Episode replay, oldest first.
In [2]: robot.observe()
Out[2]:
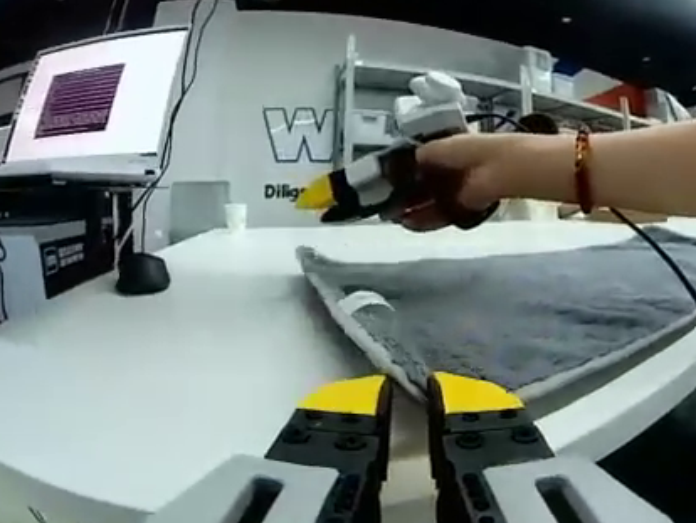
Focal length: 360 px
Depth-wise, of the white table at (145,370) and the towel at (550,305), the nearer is the white table.
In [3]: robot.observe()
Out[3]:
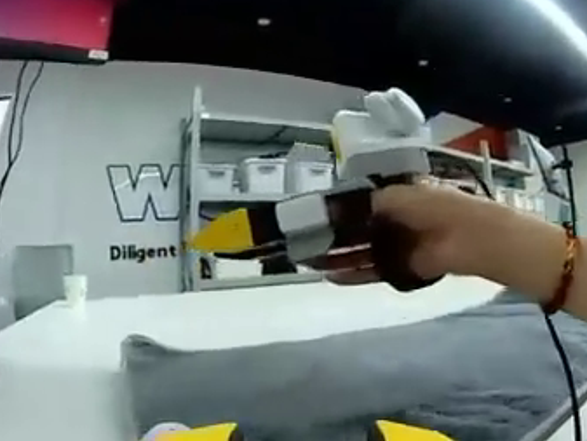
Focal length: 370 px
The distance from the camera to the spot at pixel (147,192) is 273.3 centimetres.
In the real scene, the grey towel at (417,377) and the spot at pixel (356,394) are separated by 6.3 centimetres, point to point.
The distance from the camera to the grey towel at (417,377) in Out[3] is 29.0 centimetres.
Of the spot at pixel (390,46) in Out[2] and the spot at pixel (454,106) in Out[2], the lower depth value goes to the spot at pixel (454,106) in Out[2].
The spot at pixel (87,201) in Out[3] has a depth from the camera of 249.9 centimetres.
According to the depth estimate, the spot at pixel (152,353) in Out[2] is 19.5 centimetres from the camera.
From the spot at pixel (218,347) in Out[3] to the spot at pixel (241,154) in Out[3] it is 269.9 centimetres.
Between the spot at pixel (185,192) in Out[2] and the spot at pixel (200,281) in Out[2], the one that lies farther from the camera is the spot at pixel (185,192) in Out[2].
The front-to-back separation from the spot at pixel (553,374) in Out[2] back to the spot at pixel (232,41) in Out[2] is 234.0 centimetres.
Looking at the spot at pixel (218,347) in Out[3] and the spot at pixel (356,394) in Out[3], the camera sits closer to the spot at pixel (356,394) in Out[3].
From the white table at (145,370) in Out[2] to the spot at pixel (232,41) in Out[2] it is 310.8 centimetres.
